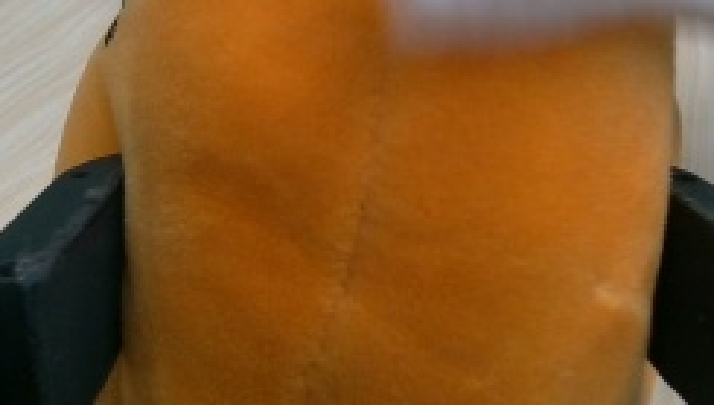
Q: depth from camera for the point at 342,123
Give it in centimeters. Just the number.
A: 6.6
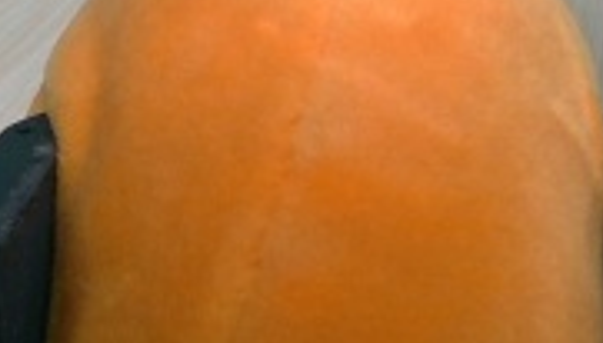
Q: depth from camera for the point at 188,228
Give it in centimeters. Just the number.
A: 6.8
